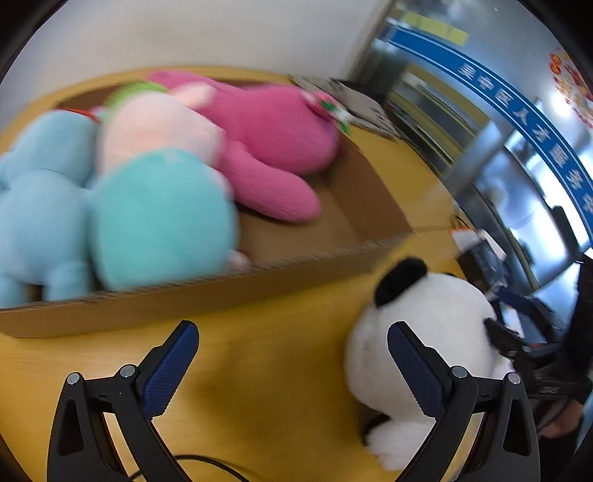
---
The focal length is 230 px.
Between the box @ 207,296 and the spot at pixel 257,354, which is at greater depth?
The spot at pixel 257,354

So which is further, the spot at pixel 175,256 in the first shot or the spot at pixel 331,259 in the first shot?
The spot at pixel 331,259 in the first shot

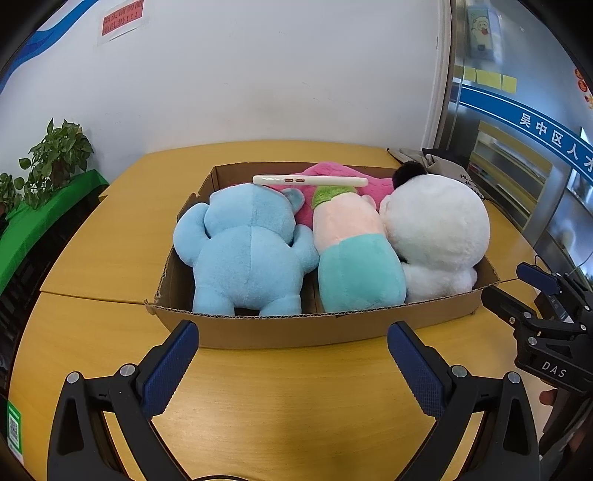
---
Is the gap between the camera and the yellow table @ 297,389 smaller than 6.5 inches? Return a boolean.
False

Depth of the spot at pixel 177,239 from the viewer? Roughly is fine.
10 inches

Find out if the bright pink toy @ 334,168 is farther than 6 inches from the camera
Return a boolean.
True

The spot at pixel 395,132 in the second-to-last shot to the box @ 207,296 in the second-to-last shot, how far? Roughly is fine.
29 inches

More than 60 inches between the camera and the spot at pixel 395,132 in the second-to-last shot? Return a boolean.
False

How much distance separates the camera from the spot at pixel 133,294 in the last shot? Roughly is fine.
12 inches

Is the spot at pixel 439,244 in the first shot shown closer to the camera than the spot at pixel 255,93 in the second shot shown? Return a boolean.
True

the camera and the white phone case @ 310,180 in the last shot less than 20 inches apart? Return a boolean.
True

